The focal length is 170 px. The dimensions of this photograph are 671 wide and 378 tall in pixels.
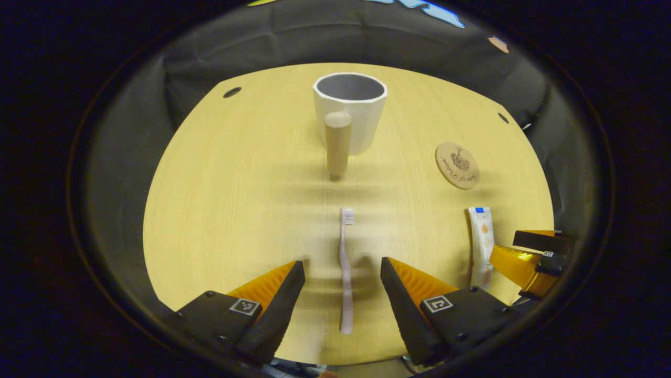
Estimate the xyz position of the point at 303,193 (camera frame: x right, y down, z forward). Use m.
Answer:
(-0.042, 0.002, 0.213)

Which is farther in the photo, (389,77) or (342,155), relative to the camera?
(389,77)

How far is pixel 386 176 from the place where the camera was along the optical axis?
223mm

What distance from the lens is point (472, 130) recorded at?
0.267m

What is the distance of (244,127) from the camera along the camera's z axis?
0.270 meters

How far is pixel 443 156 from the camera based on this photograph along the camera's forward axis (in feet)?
0.768

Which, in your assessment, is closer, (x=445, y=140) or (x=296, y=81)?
(x=445, y=140)

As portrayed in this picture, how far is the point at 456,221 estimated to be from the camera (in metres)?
0.195

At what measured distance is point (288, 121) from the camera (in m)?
0.270

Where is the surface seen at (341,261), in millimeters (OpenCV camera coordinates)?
(6, 89, 177)

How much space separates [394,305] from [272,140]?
28.9 centimetres

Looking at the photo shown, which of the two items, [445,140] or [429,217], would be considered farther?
[445,140]

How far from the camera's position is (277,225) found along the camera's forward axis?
196 millimetres

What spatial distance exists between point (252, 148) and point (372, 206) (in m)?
0.217

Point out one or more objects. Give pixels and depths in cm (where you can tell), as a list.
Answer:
- wooden desktop (235, 210): 20.3 cm
- toothpaste (481, 247)
- white cup (350, 109): 15.0 cm
- coaster (457, 165): 22.8 cm
- pale toothbrush (345, 268): 17.3 cm

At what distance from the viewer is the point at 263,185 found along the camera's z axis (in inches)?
8.59

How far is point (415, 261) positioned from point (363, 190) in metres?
0.126

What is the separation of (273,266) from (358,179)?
0.551 feet
